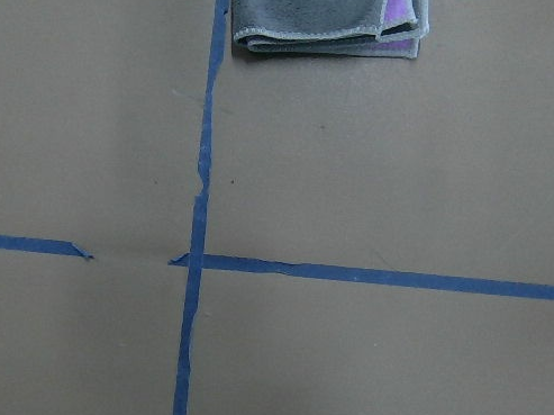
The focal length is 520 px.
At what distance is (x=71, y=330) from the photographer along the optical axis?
36.0 centimetres

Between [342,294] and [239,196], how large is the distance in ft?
0.325

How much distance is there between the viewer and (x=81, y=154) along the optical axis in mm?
370

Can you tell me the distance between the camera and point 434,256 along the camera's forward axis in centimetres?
36.2

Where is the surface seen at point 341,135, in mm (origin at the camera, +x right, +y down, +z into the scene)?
(45, -50, 370)

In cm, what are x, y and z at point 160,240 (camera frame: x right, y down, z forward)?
(-8.3, 2.3, 36.5)

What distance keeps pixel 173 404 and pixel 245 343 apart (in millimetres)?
66

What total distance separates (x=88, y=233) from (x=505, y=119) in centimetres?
30.3

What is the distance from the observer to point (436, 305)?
359 millimetres

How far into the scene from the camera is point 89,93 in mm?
374

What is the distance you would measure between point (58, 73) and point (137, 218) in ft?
0.396

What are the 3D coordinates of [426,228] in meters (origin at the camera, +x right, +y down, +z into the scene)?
(0.103, 0.015, 0.363)

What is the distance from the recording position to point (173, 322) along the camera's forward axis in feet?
1.181

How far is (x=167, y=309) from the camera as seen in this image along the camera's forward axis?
361 millimetres

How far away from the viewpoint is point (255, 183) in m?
0.367

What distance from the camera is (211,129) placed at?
37.1 cm

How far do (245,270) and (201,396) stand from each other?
0.305 feet

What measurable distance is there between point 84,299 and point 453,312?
25.8 cm
